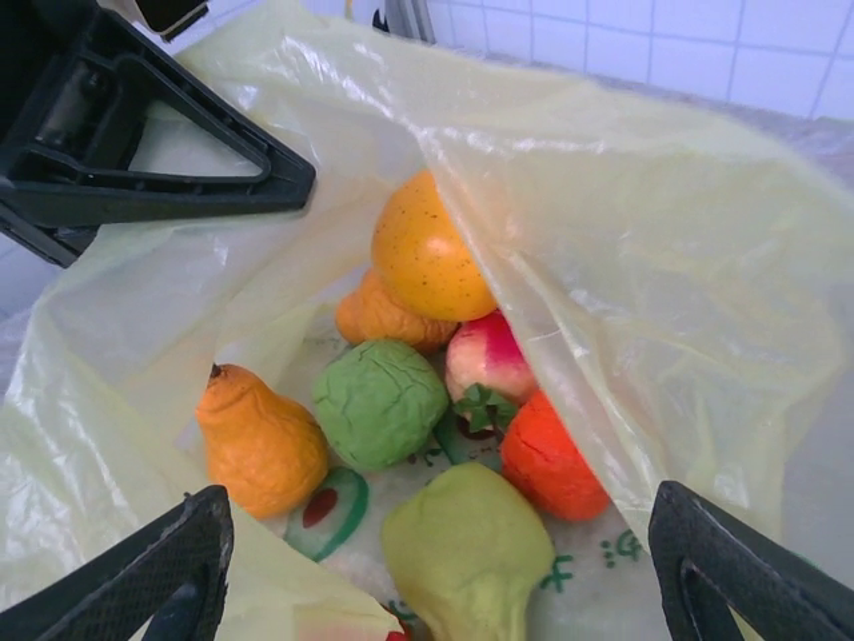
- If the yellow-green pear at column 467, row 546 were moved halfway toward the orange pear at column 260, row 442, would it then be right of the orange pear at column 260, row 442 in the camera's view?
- yes
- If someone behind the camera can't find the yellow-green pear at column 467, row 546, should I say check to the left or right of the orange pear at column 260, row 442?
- right
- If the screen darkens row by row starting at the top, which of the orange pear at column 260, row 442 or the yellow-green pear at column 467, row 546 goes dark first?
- the orange pear
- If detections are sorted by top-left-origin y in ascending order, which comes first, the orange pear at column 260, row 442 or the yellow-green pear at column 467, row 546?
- the orange pear
